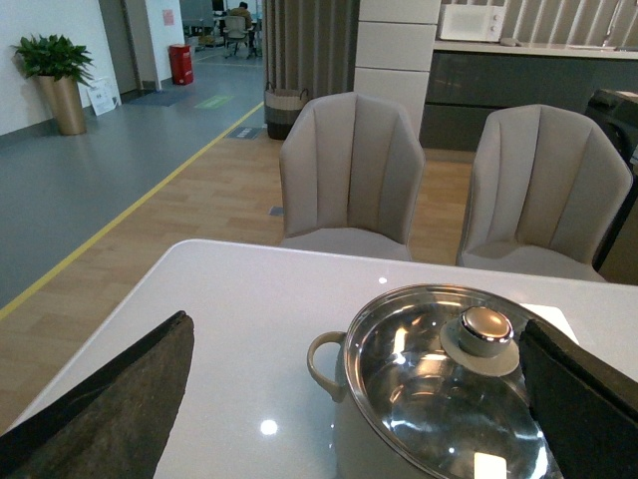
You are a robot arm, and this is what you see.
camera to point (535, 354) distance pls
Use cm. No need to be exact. ~9 cm
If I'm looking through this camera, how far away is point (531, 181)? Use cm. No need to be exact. ~132 cm
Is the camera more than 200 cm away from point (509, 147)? No
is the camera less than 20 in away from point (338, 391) Yes
